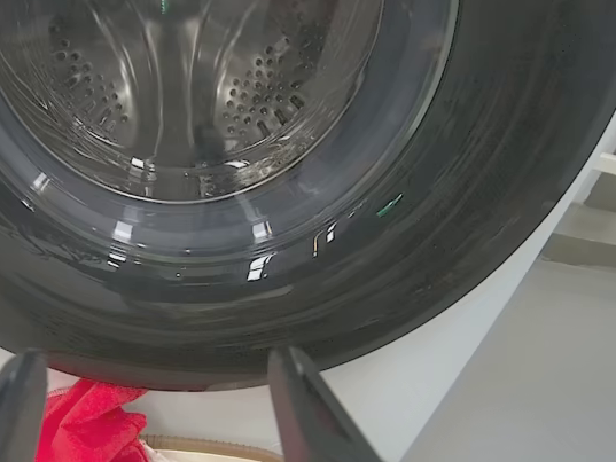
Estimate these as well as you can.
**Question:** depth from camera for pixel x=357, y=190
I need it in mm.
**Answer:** 431

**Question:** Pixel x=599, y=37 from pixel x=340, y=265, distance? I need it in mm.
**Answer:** 203

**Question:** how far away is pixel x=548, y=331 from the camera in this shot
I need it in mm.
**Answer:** 1286

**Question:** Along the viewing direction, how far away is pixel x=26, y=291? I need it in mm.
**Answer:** 371

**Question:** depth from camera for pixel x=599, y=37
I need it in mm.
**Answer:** 362

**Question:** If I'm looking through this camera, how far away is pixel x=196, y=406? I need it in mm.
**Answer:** 488

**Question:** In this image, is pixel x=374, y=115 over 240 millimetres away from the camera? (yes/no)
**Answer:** yes

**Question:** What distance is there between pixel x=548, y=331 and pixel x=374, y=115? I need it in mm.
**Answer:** 1023

